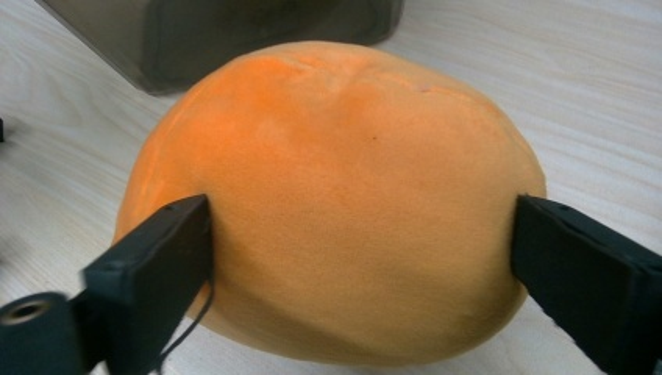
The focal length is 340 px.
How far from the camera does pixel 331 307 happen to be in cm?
8.4

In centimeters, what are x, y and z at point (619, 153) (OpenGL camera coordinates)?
(15.7, 1.8, -18.3)

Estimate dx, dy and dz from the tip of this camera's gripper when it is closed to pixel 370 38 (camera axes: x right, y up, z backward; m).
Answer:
(0.019, 0.108, -0.119)

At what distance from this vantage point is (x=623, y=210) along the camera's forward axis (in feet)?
0.557

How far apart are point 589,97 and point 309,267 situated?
20.9 cm

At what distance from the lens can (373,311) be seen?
0.276ft

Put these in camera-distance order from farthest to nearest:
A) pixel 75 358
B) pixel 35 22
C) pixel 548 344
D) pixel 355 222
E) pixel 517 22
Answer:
pixel 35 22 → pixel 517 22 → pixel 548 344 → pixel 355 222 → pixel 75 358

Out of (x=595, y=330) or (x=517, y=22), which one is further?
(x=517, y=22)

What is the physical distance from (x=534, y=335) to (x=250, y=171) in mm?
148

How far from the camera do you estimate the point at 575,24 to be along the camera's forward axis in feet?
0.738

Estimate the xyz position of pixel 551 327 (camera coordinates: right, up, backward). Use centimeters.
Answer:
(10.0, -6.3, -15.2)

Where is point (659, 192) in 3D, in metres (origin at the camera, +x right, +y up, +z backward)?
(0.168, -0.003, -0.172)

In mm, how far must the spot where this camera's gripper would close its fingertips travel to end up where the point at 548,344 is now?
115

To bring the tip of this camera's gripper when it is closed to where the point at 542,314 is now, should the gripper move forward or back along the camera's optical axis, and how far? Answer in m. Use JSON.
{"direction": "forward", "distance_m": 0.042}

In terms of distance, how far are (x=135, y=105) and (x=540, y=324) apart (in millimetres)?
277

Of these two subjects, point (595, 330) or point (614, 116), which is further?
point (614, 116)

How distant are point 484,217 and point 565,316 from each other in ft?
0.089

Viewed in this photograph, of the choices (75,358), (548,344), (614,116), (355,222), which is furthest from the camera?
(614,116)

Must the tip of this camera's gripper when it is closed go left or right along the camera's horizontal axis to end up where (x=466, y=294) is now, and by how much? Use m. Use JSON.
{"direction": "right", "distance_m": 0.025}

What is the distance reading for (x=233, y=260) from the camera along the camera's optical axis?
3.45 inches

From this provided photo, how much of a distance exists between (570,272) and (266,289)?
69mm

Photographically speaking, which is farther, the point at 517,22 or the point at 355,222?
the point at 517,22

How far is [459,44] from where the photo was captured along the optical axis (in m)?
0.228

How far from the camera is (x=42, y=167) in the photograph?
0.225 meters

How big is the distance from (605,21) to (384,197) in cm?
24.6

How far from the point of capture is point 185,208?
0.079 metres

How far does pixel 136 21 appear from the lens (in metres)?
0.181
